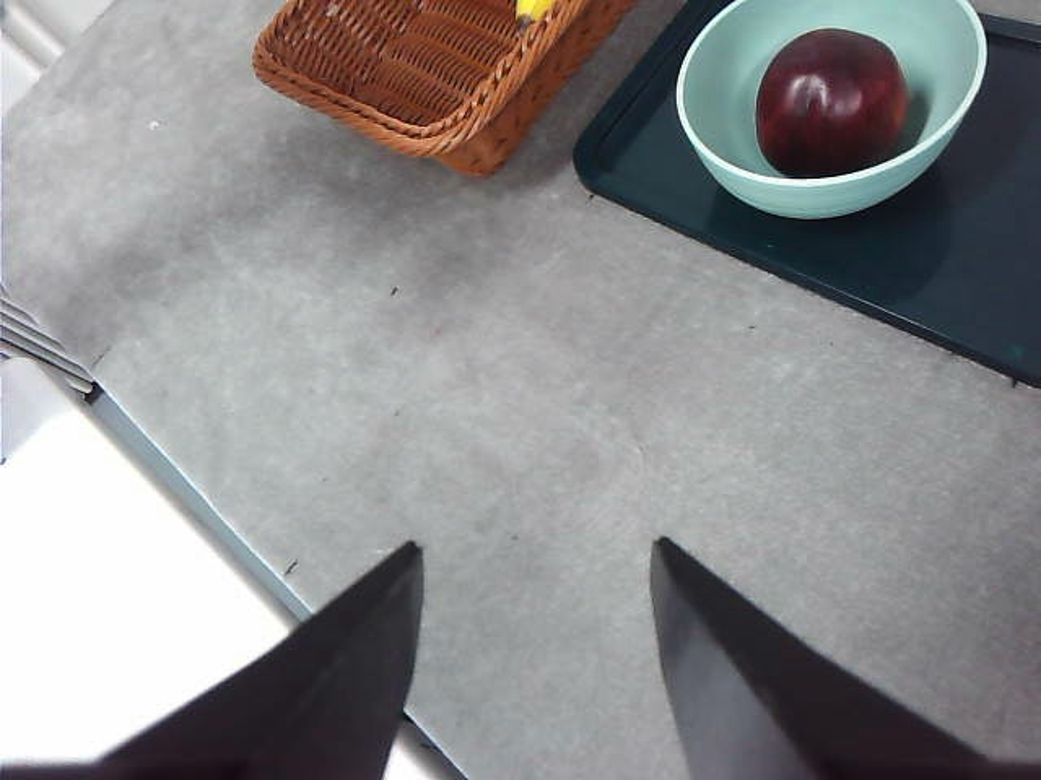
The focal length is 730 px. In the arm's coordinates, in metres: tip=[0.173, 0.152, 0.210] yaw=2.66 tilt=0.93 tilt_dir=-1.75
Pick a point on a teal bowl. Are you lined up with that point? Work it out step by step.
Teal bowl: at (937, 41)
Spot straight below the gripper: (717, 694)
Offset right in the image ≈ 0.127 m
Offset up in the image ≈ 0.247 m
Image right, in the arm's axes = (cos(yaw), sin(yaw)) = (cos(2.66), sin(2.66)) = (-0.886, 0.463)
Image up, in the arm's axes = (-sin(yaw), cos(yaw)) = (-0.463, -0.886)
Move = offset right × image right + offset up × image up = 0.127 × (-0.886, 0.463) + 0.247 × (-0.463, -0.886) = (-0.227, -0.160) m
Target = tip + move = (0.173, 0.152) + (-0.227, -0.160) = (-0.054, -0.008) m
Distance to move = √((-0.227)² + (-0.160)²) = 0.278 m
Lined up (within 0.02 m)? 0.278 ≥ 0.02, so no
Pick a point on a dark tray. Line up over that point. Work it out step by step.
Dark tray: at (940, 260)
Spot straight below the gripper: (717, 694)
Offset right in the image ≈ 0.115 m
Offset up in the image ≈ 0.169 m
Image right, in the arm's axes = (cos(yaw), sin(yaw)) = (cos(2.66), sin(2.66)) = (-0.886, 0.463)
Image up, in the arm's axes = (-sin(yaw), cos(yaw)) = (-0.463, -0.886)
Move = offset right × image right + offset up × image up = 0.115 × (-0.886, 0.463) + 0.169 × (-0.463, -0.886) = (-0.180, -0.096) m
Target = tip + move = (0.173, 0.152) + (-0.180, -0.096) = (-0.007, 0.056) m
Distance to move = √((-0.180)² + (-0.096)²) = 0.204 m
Lined up to begin with (within 0.02 m)? 0.204 ≥ 0.02, so no
